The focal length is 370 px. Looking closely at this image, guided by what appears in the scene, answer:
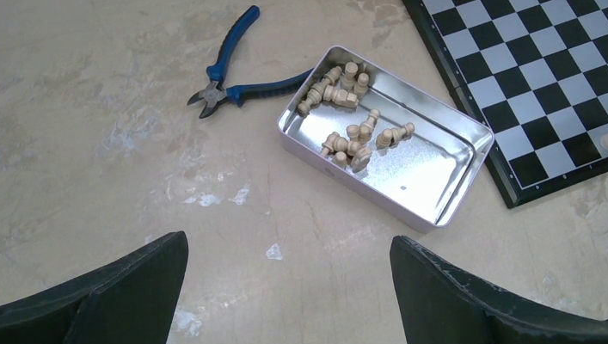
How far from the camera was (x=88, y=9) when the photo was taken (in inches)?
18.43

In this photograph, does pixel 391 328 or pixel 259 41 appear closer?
pixel 391 328

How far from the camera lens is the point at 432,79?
0.433 m

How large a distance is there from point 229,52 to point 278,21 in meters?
0.078

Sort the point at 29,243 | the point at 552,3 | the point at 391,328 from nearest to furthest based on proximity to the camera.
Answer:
the point at 391,328
the point at 29,243
the point at 552,3

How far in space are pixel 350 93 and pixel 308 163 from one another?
90 millimetres

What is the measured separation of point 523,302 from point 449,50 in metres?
0.400

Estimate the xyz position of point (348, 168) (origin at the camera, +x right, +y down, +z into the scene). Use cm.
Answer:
(4.8, -0.4, 40.3)

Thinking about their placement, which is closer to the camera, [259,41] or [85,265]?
[85,265]

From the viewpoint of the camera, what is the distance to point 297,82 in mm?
417

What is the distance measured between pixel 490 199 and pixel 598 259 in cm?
12.2

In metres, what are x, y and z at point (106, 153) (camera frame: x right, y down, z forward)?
(-0.222, -0.021, 0.416)

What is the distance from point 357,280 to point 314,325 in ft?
0.201

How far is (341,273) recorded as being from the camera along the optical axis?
1.236ft

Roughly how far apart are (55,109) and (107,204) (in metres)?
0.135

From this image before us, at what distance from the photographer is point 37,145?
42.0 centimetres

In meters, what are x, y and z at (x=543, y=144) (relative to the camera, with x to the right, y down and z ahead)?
(0.256, -0.029, 0.392)

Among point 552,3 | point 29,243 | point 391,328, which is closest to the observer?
point 391,328

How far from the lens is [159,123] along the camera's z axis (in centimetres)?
42.5

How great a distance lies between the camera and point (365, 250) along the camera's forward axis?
0.382 metres

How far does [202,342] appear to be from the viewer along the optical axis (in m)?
0.361

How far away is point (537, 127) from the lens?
1.304ft
